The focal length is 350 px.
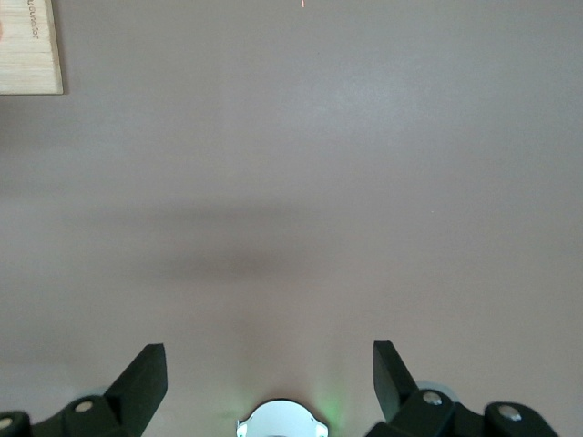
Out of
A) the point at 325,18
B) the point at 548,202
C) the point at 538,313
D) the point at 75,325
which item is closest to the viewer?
the point at 325,18

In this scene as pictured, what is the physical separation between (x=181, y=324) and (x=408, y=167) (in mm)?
521

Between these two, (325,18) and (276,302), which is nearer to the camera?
(325,18)

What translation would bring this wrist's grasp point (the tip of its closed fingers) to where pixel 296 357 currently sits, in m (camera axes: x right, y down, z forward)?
(0.016, 0.212, 0.531)

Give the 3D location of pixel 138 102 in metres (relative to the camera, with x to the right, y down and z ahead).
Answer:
(-0.271, -0.205, 0.610)

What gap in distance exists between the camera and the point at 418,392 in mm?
107

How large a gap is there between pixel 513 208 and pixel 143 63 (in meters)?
0.690

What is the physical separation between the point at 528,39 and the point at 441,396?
0.663m

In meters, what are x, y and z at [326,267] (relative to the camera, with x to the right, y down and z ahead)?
(0.061, 0.088, 0.655)

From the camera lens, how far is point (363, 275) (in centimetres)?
65.5

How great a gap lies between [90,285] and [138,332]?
0.433ft

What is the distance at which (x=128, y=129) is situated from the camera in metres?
0.620

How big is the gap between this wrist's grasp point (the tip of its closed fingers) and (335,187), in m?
0.483

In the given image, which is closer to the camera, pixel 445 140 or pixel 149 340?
pixel 445 140

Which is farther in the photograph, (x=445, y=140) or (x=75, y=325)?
(x=75, y=325)

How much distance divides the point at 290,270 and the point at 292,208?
0.391 feet

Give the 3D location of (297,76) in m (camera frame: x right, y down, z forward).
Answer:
(0.006, -0.240, 0.590)

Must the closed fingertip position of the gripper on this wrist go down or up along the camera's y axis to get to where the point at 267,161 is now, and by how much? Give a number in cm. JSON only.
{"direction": "up", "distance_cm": 16.2}

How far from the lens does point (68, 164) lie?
63.6cm

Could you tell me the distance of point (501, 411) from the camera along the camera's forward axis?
0.096 m

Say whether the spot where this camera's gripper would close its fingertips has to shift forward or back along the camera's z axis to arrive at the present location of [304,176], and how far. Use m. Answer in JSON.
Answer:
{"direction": "forward", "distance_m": 0.459}

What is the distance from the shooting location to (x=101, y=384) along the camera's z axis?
2.386 ft

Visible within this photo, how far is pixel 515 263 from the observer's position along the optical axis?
0.637 metres

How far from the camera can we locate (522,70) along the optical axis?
0.572 metres

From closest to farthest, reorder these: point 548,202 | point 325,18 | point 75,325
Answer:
point 325,18 < point 548,202 < point 75,325

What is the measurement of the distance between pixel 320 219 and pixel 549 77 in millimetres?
444

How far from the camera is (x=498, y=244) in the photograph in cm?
63.2
